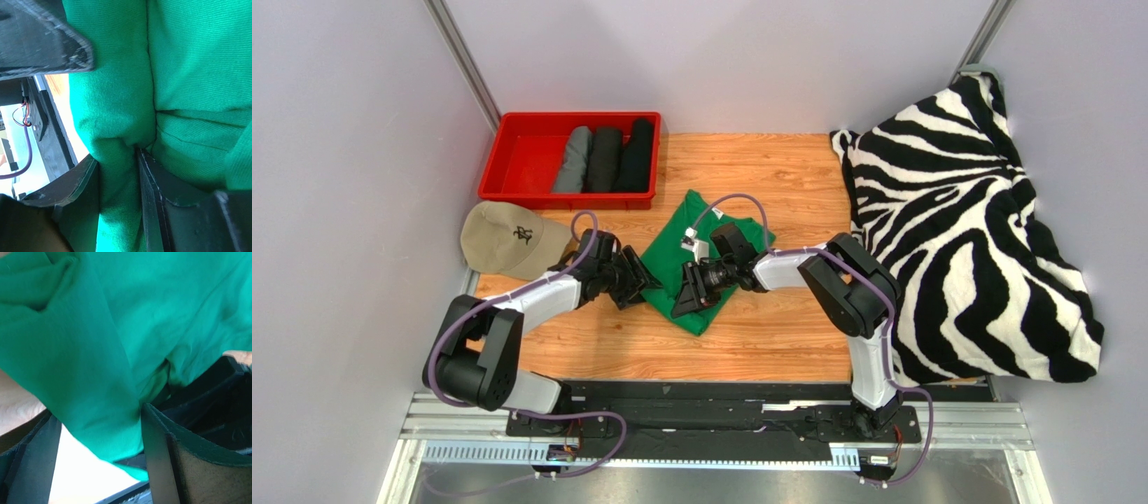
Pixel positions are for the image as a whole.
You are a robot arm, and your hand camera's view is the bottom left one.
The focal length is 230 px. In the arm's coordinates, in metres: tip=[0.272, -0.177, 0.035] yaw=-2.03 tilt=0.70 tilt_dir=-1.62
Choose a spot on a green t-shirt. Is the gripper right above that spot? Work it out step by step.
Green t-shirt: pixel (112, 330)
Going straight down, the gripper lands at: (81, 391)
Offset right in the picture: about 0.012 m
Offset up in the picture: about 0.050 m
Picture right, in the arm's axes = (cos(yaw), sin(yaw)) = (cos(-2.03), sin(-2.03)) = (-0.443, -0.896)
Picture up, in the arm's axes = (-sin(yaw), cos(yaw)) = (0.896, -0.443)
Move = offset right * picture right + offset up * picture up = 0.012 * (-0.443, -0.896) + 0.050 * (0.896, -0.443) = (0.039, -0.033) m
Goal = tip + move = (0.272, -0.177) + (0.039, -0.033) = (0.311, -0.210) m
Distance to move = sqrt(0.039^2 + (-0.033)^2) = 0.051 m
Lined up (within 0.02 m)? 0.051 >= 0.02, so no
